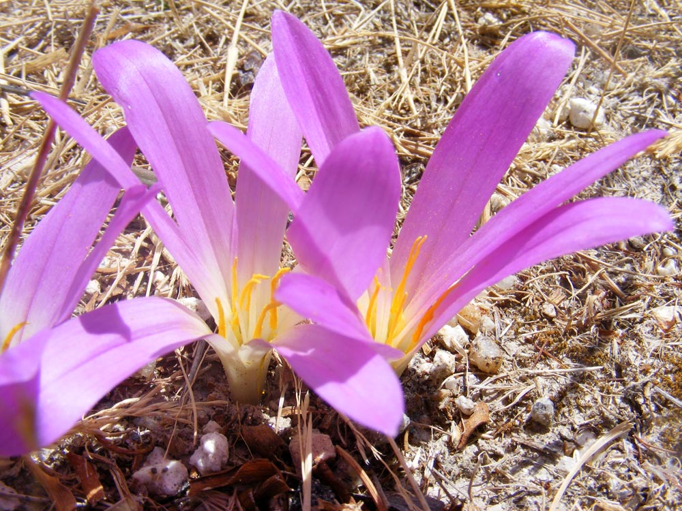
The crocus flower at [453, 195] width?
0.058 meters.
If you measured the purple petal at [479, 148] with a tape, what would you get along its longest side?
0.044 meters.
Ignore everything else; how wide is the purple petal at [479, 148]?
0.011 meters.
